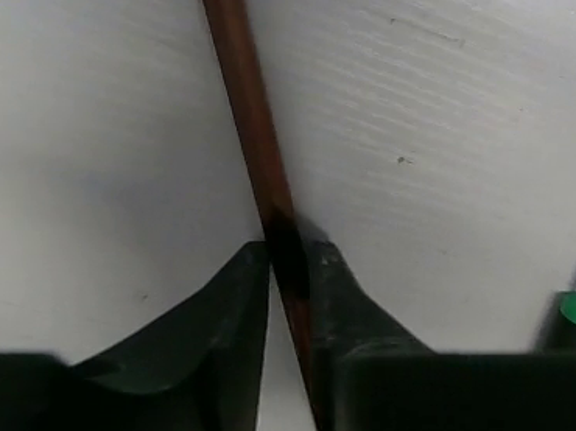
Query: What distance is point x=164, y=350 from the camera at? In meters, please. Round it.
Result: 0.08 m
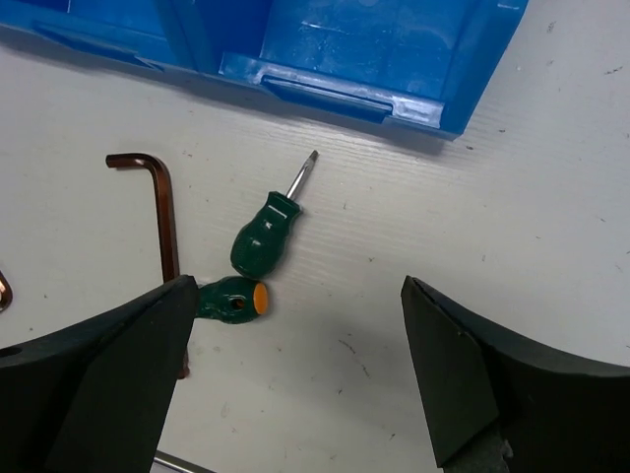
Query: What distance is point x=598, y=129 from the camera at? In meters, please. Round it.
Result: 0.24 m
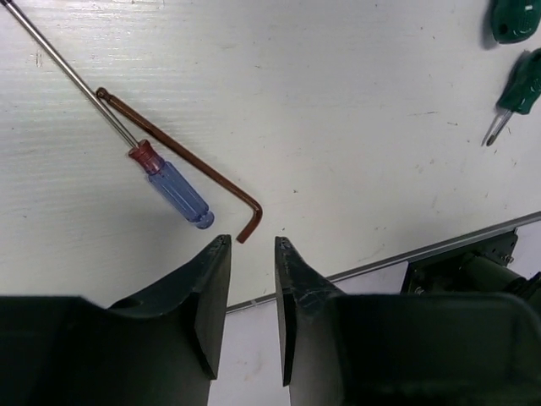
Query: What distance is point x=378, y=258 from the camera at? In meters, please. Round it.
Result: 0.36 m
